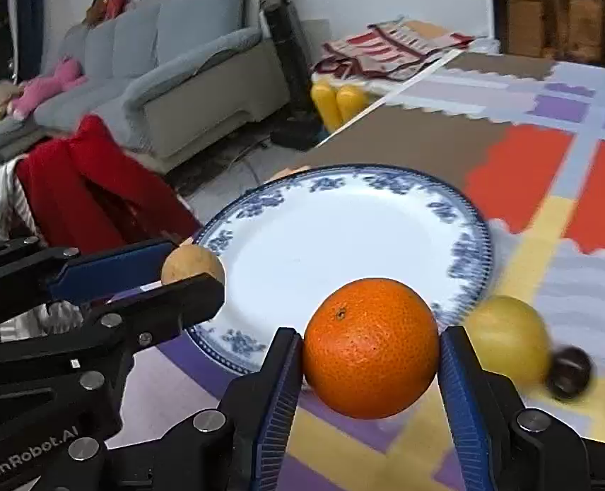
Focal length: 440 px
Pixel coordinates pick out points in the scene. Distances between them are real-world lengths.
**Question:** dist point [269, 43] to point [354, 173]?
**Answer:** 1.86 metres

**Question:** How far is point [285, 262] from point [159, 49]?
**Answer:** 2.53 metres

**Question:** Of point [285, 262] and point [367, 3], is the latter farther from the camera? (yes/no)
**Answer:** Yes

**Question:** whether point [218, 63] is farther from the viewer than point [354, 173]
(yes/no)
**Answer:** Yes

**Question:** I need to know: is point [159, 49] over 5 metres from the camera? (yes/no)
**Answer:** No

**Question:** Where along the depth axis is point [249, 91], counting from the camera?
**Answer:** 2.02 metres

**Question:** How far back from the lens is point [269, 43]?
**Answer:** 1.97 metres

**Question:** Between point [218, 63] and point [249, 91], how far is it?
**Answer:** 0.26 metres

